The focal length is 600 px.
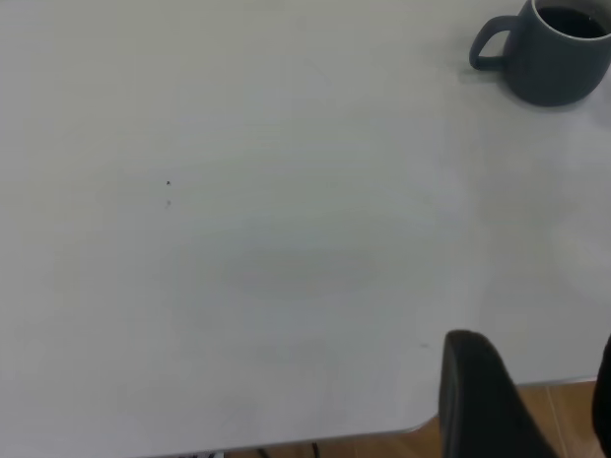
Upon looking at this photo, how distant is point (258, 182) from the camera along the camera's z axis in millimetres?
545

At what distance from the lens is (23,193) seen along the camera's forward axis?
549 mm

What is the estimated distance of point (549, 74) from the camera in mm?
535

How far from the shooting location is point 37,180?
21.83 inches

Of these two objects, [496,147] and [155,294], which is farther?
[496,147]

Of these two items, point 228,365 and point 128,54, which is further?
point 128,54

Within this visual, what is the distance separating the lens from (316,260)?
1.674 ft

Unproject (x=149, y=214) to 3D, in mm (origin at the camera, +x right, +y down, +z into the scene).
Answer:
(-137, -13, 535)

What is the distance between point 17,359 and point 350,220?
0.29 metres

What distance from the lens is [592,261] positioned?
0.50m

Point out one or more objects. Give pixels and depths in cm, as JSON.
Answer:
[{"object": "cup", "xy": [557, 62], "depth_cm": 52.3}]

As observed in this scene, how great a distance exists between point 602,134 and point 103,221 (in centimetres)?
45.5

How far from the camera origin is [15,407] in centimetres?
46.7

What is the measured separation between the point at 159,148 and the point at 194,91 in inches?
2.80

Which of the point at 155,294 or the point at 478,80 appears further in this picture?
the point at 478,80

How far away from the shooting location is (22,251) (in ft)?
1.72

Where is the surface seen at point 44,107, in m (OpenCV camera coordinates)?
(-0.250, -0.116, 0.589)

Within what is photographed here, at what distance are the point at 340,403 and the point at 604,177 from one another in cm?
30.6
